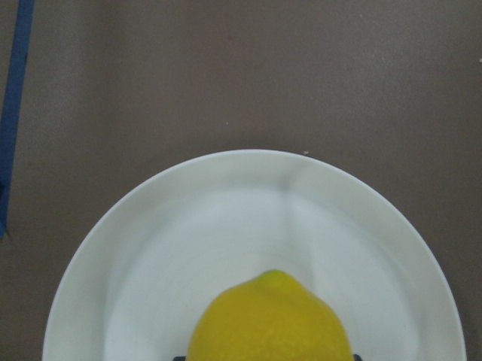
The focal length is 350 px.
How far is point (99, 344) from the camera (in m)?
0.16
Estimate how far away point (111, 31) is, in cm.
20.1
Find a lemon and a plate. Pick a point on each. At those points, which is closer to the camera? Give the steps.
Lemon: at (266, 319), depth ≈ 13.3 cm
Plate: at (224, 217), depth ≈ 17.6 cm
Depths: 13.3 < 17.6
Closer to the camera: lemon
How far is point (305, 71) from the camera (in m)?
0.20
